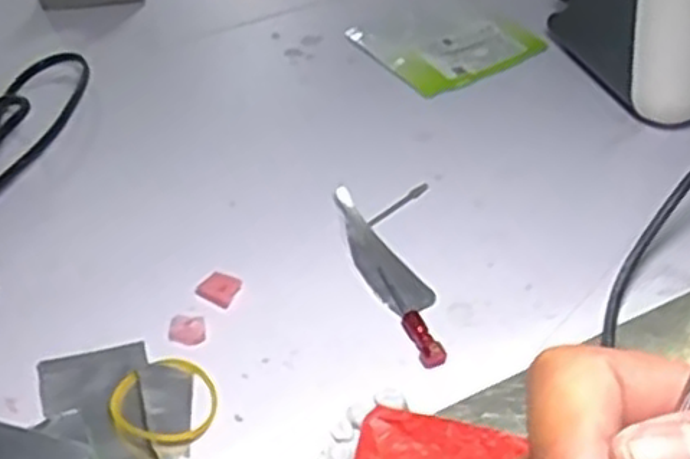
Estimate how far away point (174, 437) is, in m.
0.341
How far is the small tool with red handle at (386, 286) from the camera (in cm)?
38.9
